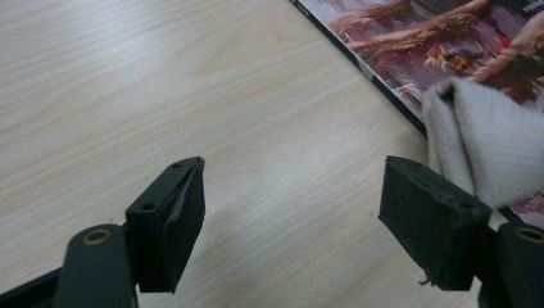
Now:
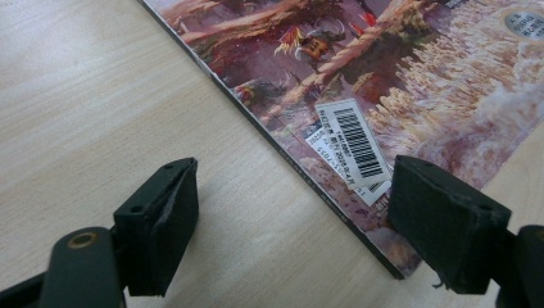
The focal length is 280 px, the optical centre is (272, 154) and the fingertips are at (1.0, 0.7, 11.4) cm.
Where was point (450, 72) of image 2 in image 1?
out of view
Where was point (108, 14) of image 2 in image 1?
[279, 22]
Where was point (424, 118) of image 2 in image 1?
out of view
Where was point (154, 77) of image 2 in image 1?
[320, 76]
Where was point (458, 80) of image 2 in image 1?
out of view
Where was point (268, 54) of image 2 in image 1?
[420, 64]
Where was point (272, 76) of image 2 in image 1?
[426, 82]
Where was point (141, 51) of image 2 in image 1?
[309, 54]
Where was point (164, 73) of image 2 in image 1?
[331, 72]
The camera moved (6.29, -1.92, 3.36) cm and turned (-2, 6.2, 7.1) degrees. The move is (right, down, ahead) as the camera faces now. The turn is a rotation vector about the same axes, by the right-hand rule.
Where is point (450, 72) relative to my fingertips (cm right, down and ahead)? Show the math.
Match in image 1: out of view, so can't triangulate
Depth by eye ≈ 13.8 cm
Right of the camera = (x - centre x) · depth / focal length = (450 - 272) · 13.8 / 280 = 8.8 cm
Down from the camera = (y - centre y) · depth / focal length = (72 - 154) · 13.8 / 280 = -4.0 cm
From the fingertips = (right, down, depth) - fingertips = (8.8, -4.0, 13.8) - (1.0, 0.7, 11.4) = (7.8, -4.7, 2.4) cm
Between the fingers? no
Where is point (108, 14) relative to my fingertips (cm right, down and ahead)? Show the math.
Match in image 1: (279, 22)
Lens distortion: small
Corrected for the turn = (279, 22) rotated by (2, -6.2, -7.1) degrees = (231, 11)
Parallax in x = 231 - 108 = 123 px
Pixels from centre = 231 - 272 = -41 px
Depth = (focal length · move right - pixels from centre · move ahead) / parallax = (280 · 6.29 - (-41) · 3.36) / 123 = (1761.2 - (-137.76)) / 123 = 1898.96 / 123 = 15.4 cm
Right of the camera = (x - centre x) · depth / focal length = (108 - 272) · 15.4 / 280 = -9.0 cm
Down from the camera = (y - centre y) · depth / focal length = (14 - 154) · 15.4 / 280 = -7.7 cm
From the fingertips = (right, down, depth) - fingertips = (-9.0, -7.7, 15.4) - (1.0, 0.7, 11.4) = (-10.0, -8.4, 4.0) cm
Between the fingers? no
